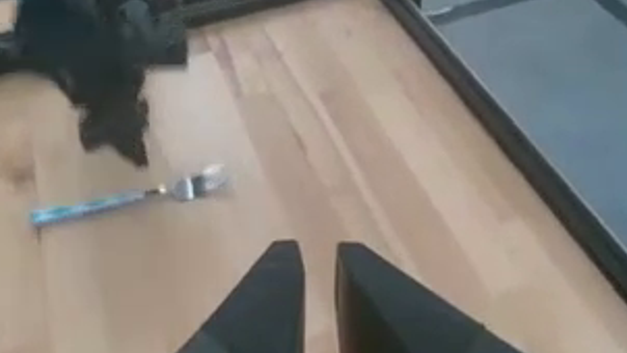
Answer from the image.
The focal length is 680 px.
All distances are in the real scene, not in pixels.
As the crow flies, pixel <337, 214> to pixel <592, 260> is 233 millimeters.
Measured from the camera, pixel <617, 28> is 2194 millimeters away.
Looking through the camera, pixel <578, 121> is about 1902 millimeters away.
